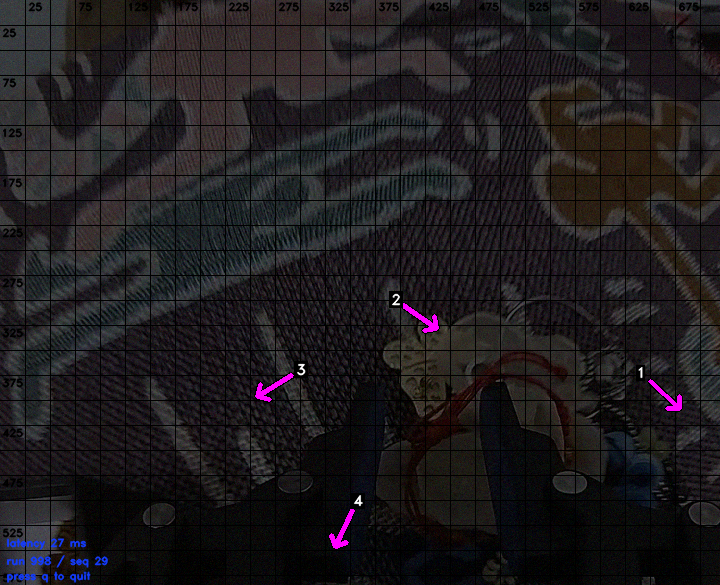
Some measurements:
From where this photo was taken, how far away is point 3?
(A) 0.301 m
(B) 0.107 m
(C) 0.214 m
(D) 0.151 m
(D)

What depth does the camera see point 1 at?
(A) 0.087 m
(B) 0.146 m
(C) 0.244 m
(B)

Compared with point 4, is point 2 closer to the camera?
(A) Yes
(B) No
(B)

